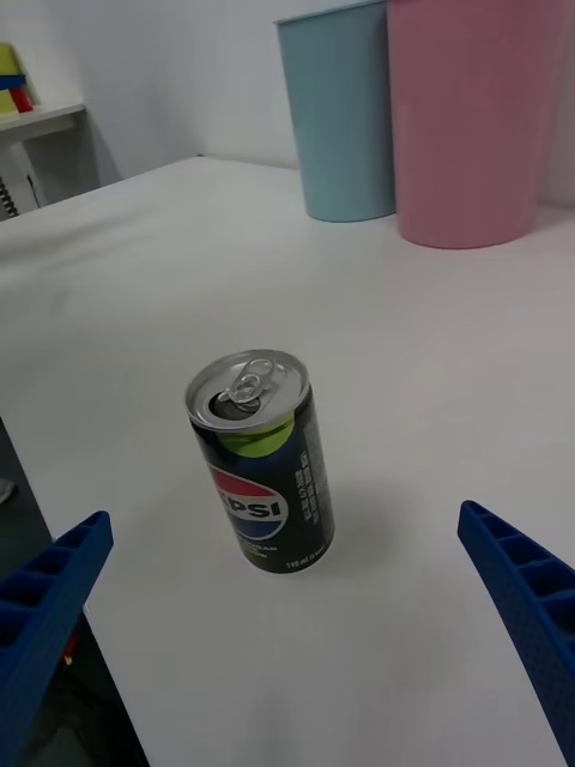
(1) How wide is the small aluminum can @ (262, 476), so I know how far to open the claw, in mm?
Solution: Close to 47 millimeters.
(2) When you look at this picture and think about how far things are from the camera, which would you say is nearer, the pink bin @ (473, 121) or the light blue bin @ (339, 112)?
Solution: That's the pink bin.
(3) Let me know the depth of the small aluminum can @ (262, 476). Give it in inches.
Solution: Roughly 7.3 inches from the viewpoint.
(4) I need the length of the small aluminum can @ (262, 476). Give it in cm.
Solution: Estimated 11.0 centimeters.
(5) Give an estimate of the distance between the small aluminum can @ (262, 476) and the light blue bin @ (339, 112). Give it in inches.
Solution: Roughly 19.3 inches in a straight line.
